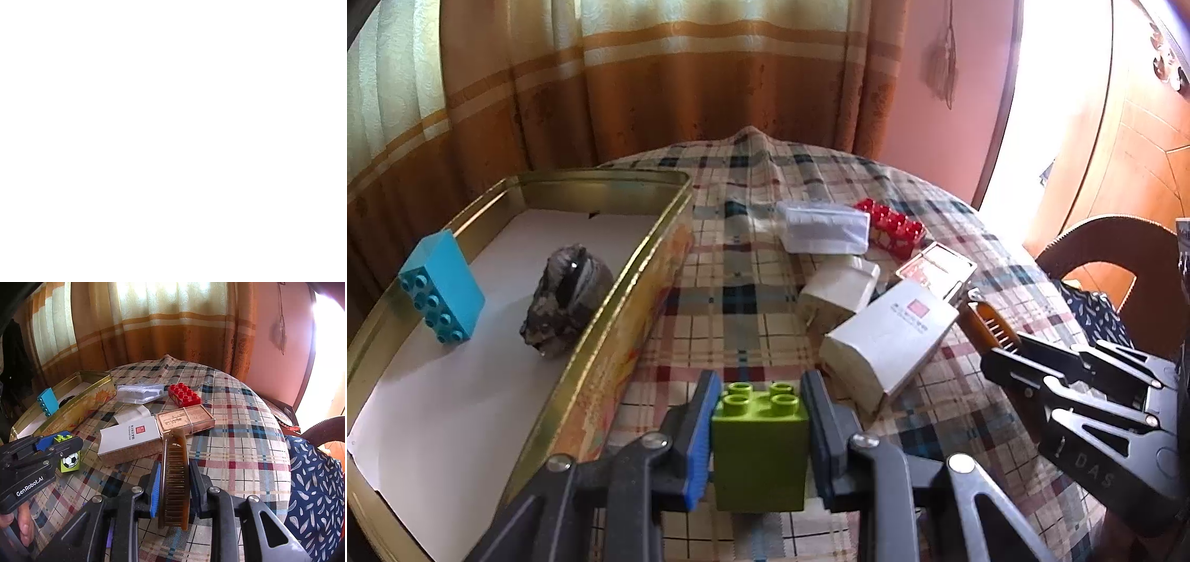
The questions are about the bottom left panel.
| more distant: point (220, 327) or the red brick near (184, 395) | point (220, 327) |
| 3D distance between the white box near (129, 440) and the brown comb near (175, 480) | 7.1 cm |
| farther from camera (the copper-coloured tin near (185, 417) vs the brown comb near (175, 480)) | the copper-coloured tin |
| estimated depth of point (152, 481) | 8.4 cm |
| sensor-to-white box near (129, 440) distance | 14.1 cm |
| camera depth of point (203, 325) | 45.4 cm |
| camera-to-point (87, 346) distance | 51.7 cm |
